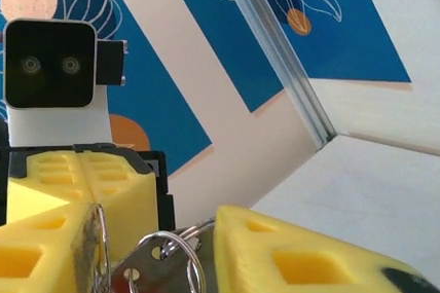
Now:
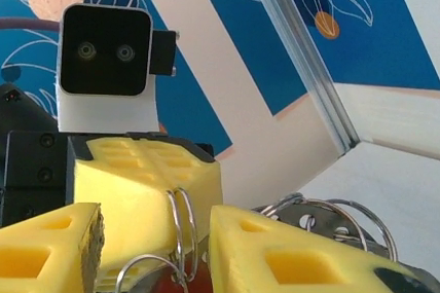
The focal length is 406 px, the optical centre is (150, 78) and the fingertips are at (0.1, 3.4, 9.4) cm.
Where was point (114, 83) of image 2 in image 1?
[61, 96]
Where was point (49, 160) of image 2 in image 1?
out of view
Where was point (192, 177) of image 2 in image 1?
[121, 191]
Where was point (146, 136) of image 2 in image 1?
[91, 147]
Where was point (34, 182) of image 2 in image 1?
out of view
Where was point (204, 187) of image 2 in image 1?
[129, 201]
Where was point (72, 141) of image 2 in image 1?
[12, 157]
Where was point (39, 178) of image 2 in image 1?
out of view
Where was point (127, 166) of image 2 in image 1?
[60, 182]
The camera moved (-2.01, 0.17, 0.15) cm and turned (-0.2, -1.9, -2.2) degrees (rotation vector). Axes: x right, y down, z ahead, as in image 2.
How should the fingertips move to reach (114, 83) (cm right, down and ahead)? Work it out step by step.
Match in image 1: (61, 96)
Lens distortion: small
With the camera's turn undone = (61, 96) rotated by (0.2, 1.9, 2.2) degrees = (74, 91)
Disparity in x = 74 - 114 = -40 px
Pixels from centre = 74 - 150 = -76 px
Depth = (focal length * move right - pixels from centre * move ahead) / disparity = (406 * (-2.01) - (-76) * 0.15) / (-40) = (-816.06 - (-11.4)) / (-40) = -804.66 / (-40) = 20.1 cm
Right of the camera = (x - centre x) * depth / focal length = (114 - 150) * 20.1 / 406 = -1.8 cm
Down from the camera = (y - centre y) * depth / focal length = (83 - 78) * 20.1 / 406 = 0.2 cm
Offset = (right, down, depth) - fingertips = (-1.8, 0.2, 20.1) - (0.1, 3.4, 9.4) = (-1.9, -3.2, 10.7) cm
Between the fingers? no
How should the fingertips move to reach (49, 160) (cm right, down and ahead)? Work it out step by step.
Match in image 1: out of view, so can't triangulate
Depth ≈ 17.5 cm
Right of the camera = (x - centre x) * depth / focal length = (49 - 150) * 17.5 / 406 = -4.4 cm
Down from the camera = (y - centre y) * depth / focal length = (160 - 78) * 17.5 / 406 = 3.5 cm
Offset = (right, down, depth) - fingertips = (-4.4, 3.5, 17.5) - (0.1, 3.4, 9.4) = (-4.5, 0.1, 8.1) cm
Between the fingers? no
